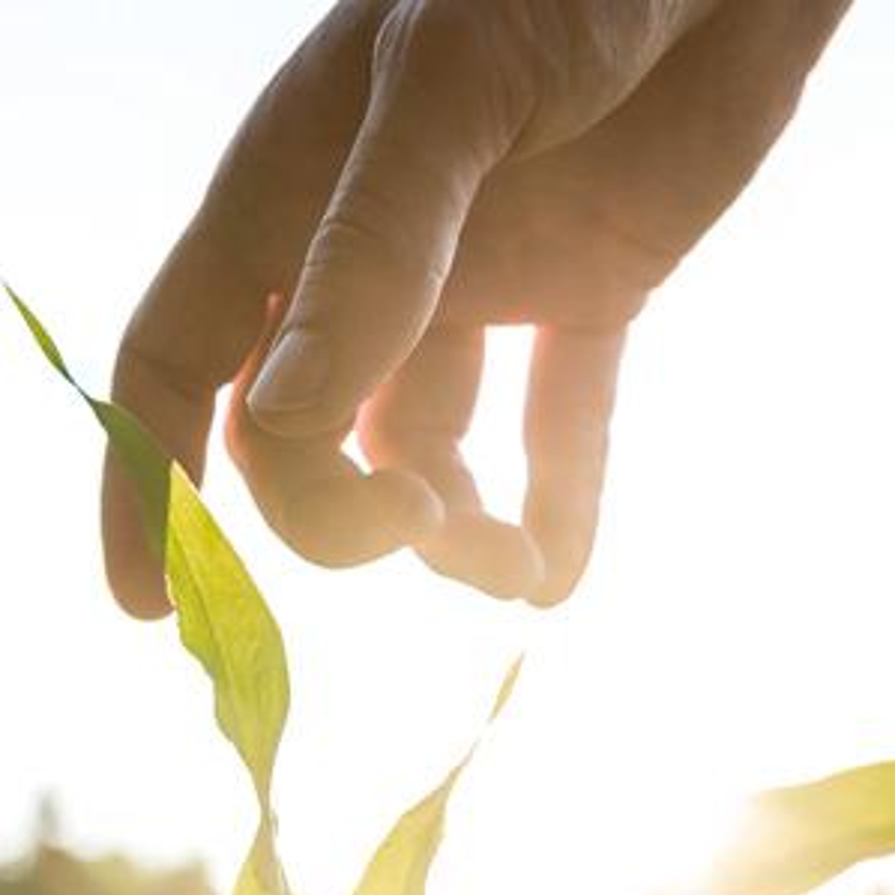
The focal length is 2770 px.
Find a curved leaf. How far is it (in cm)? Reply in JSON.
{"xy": [199, 582], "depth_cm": 49.3}
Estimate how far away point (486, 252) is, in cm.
68.0
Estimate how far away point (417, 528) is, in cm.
59.1
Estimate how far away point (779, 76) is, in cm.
65.8
